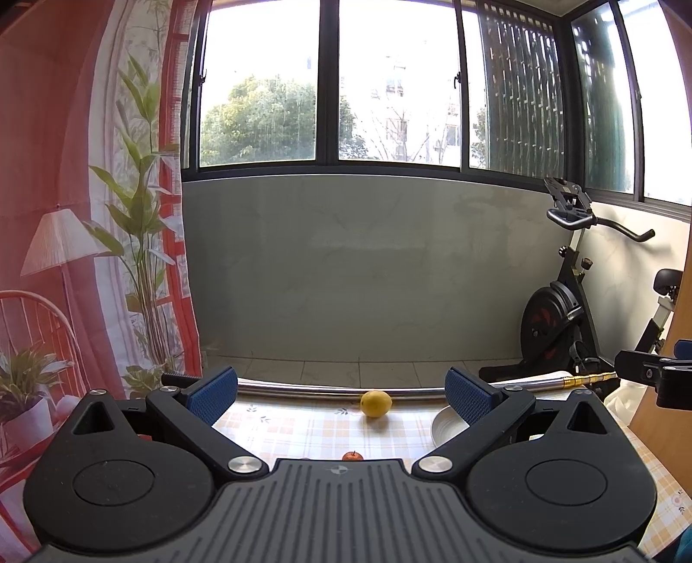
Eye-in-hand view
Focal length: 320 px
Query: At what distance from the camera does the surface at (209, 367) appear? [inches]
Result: Around 63.5 inches.
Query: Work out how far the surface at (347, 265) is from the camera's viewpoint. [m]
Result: Its depth is about 1.584 meters.
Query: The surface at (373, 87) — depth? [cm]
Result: Looks like 145.1 centimeters.
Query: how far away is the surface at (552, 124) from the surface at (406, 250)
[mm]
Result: That's roughly 1297 millimeters.
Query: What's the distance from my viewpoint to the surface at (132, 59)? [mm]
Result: The surface at (132, 59) sits about 580 millimeters away.
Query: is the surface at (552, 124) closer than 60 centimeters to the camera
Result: No
